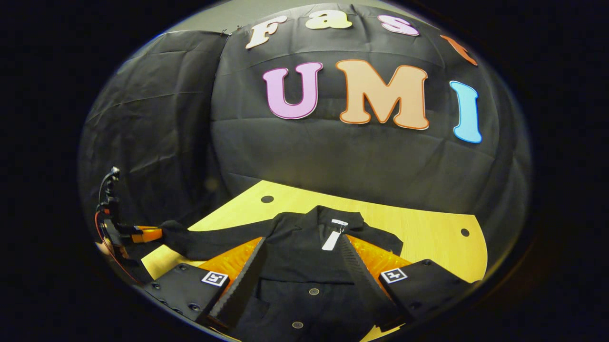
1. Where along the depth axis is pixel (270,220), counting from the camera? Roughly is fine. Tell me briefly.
From where the picture was taken, pixel (270,220) is about 0.49 m away.
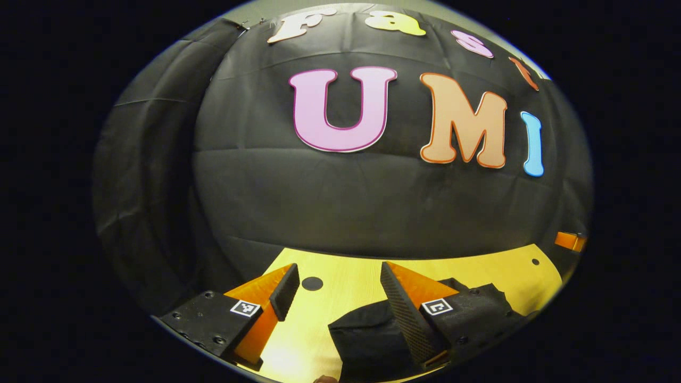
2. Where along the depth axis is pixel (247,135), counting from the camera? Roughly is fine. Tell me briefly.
From where the picture was taken, pixel (247,135) is about 0.42 m away.
